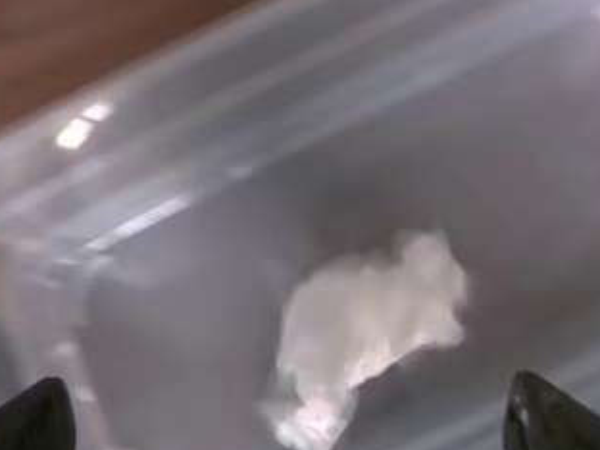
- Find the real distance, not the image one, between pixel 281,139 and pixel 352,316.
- ~8.1 centimetres
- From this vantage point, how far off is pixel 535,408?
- ~8.2 centimetres
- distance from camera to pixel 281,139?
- ~26.9 centimetres
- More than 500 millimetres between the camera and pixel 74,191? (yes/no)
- No
